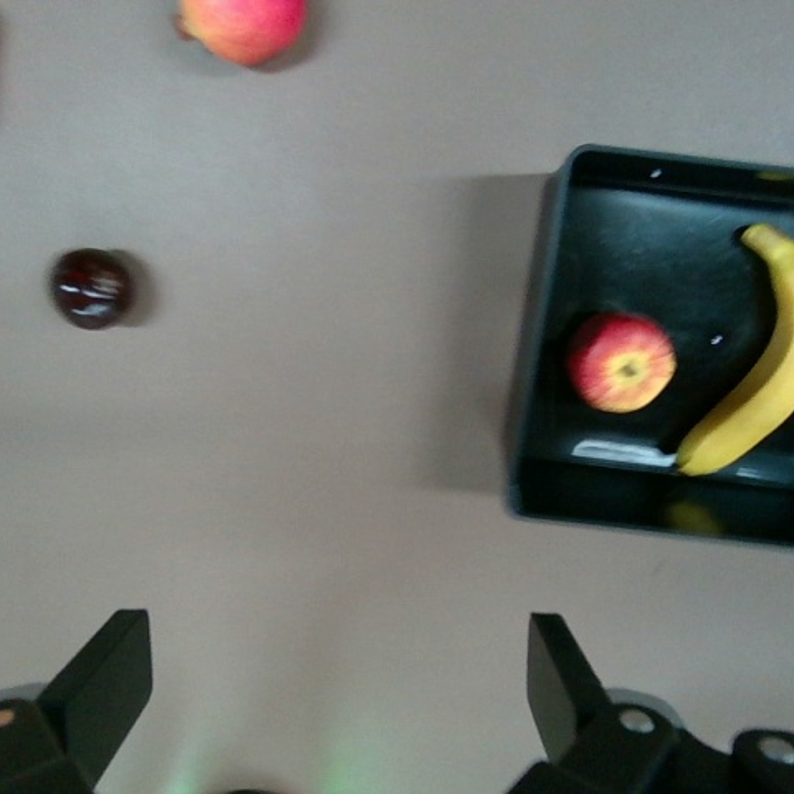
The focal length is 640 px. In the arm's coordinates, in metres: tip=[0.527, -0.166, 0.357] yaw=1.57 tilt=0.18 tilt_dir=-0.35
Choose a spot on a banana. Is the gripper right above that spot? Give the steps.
Banana: at (791, 368)
Going straight down, the gripper lands at: (393, 365)
Error right in the image: about 0.287 m
Error up in the image: about 0.004 m
Image right, in the arm's axes = (cos(yaw), sin(yaw)) = (cos(1.57), sin(1.57)) = (0.001, 1.000)
Image up, in the arm's axes = (-sin(yaw), cos(yaw)) = (-1.000, 0.001)
Move = error right * image right + error up * image up = 0.287 * (0.001, 1.000) + 0.004 * (-1.000, 0.001) = (-0.004, 0.287) m
Goal = tip + move = (0.527, -0.166) + (-0.004, 0.287) = (0.523, 0.121) m
Distance to move = sqrt((-0.004)^2 + 0.287^2) = 0.287 m
Lined up (within 0.02 m)? 0.287 >= 0.02, so no
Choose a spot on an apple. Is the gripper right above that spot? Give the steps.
Apple: at (622, 354)
Going straight down, the gripper lands at: (393, 365)
Error right in the image: about 0.160 m
Error up in the image: about 0.019 m
Image right, in the arm's axes = (cos(yaw), sin(yaw)) = (cos(1.57), sin(1.57)) = (0.001, 1.000)
Image up, in the arm's axes = (-sin(yaw), cos(yaw)) = (-1.000, 0.001)
Move = error right * image right + error up * image up = 0.160 * (0.001, 1.000) + 0.019 * (-1.000, 0.001) = (-0.019, 0.160) m
Goal = tip + move = (0.527, -0.166) + (-0.019, 0.160) = (0.508, -0.006) m
Distance to move = sqrt((-0.019)^2 + 0.160^2) = 0.161 m
Lined up (within 0.02 m)? 0.161 >= 0.02, so no
